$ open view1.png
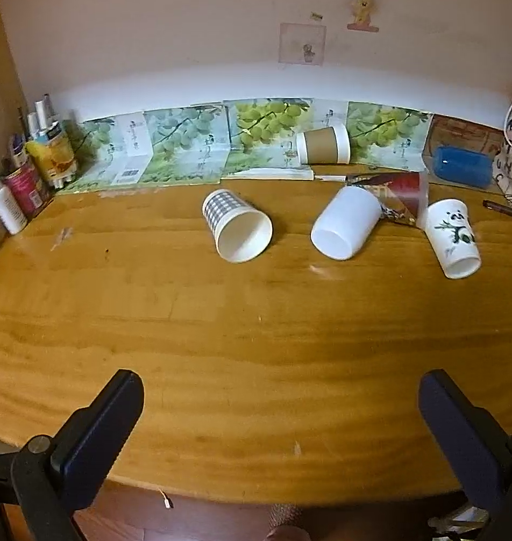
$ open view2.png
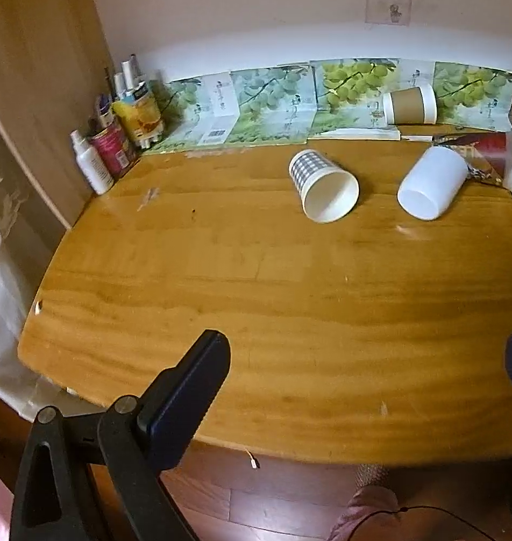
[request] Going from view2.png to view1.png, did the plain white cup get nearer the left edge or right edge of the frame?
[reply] left edge
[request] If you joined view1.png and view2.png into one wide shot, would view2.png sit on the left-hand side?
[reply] yes
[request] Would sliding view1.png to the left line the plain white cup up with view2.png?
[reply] no
